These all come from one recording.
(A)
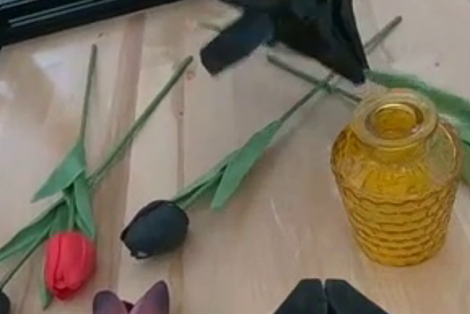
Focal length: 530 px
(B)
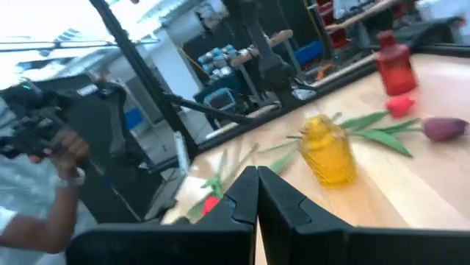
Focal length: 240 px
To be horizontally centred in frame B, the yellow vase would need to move left.
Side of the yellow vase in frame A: right.
